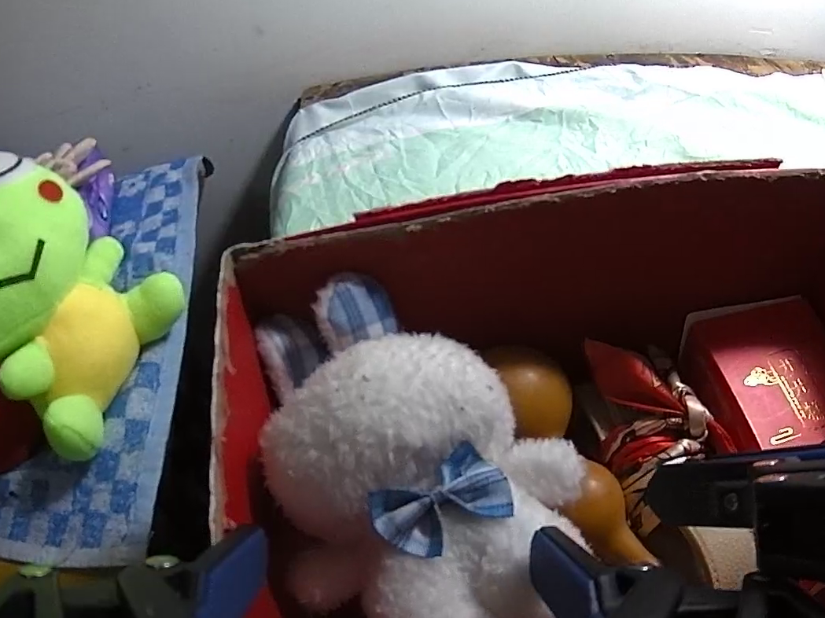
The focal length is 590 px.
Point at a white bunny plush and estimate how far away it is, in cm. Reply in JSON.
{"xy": [425, 422], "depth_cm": 16.7}
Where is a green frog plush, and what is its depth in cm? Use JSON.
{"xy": [16, 288], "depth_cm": 27.4}
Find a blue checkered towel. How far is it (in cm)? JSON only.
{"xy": [134, 438], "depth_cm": 34.6}
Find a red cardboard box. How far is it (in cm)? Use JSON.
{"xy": [543, 218], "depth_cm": 21.3}
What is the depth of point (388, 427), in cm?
16.6
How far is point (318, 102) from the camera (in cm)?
53.4
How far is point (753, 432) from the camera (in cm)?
23.0
